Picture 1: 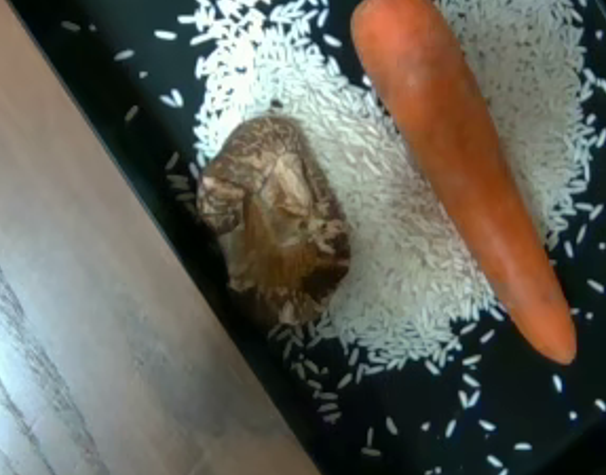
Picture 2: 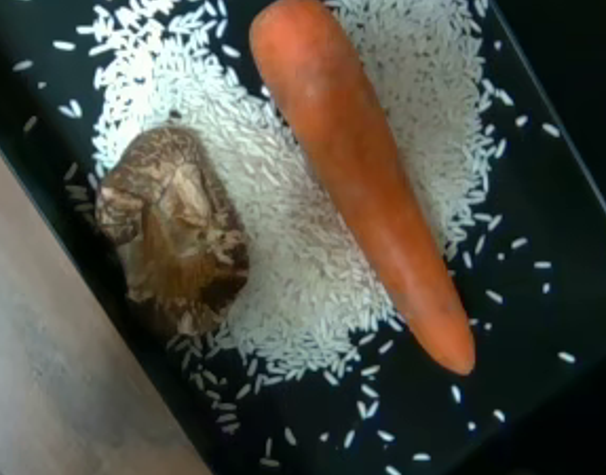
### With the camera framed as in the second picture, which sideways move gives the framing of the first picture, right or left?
left

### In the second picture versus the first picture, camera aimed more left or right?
right

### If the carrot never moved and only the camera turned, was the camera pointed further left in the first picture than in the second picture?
yes

